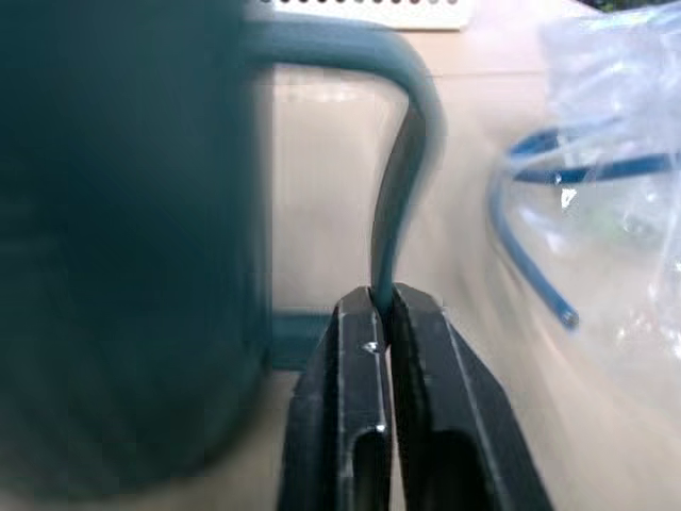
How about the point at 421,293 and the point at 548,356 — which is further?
the point at 548,356

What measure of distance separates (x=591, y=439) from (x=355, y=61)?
0.123 m

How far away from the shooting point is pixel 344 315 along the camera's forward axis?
7.5cm

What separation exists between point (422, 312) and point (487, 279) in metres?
0.091

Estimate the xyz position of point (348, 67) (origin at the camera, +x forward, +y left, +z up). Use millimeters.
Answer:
(63, -2, 28)

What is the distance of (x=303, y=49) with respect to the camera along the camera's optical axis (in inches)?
2.37

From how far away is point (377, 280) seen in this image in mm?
86

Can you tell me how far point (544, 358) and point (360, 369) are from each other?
0.321 feet

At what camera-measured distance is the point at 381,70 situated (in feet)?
0.211

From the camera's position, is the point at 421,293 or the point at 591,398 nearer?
the point at 421,293

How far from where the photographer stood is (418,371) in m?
0.066

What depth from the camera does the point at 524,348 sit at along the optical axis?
5.48 inches

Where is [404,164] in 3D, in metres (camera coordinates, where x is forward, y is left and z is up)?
(0.077, -0.013, 0.017)

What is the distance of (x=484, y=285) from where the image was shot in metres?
0.156

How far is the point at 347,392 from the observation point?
62mm

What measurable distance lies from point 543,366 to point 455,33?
28.2cm

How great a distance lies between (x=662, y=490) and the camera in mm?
113

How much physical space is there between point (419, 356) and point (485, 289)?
97mm

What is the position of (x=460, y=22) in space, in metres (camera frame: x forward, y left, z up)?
(0.324, -0.098, 0.181)

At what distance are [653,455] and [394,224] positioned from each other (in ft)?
0.349
